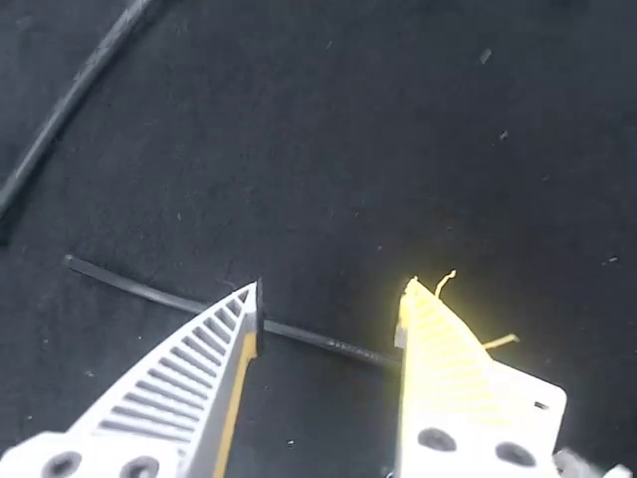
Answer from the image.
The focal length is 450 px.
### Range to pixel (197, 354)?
Roughly 0.098m.

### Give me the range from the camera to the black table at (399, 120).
Estimated at 0.201m.

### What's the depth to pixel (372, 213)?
0.190m from the camera.

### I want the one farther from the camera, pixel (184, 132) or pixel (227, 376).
Pixel (184, 132) lies farther out.

